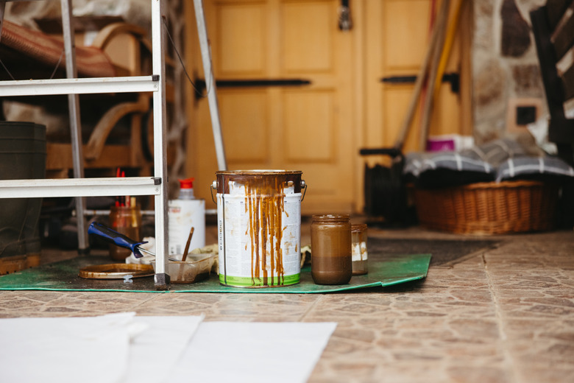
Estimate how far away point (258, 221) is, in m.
1.49
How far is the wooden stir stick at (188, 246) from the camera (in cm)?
167.6
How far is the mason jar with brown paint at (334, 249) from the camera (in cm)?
149.3
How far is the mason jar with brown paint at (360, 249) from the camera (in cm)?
166.8
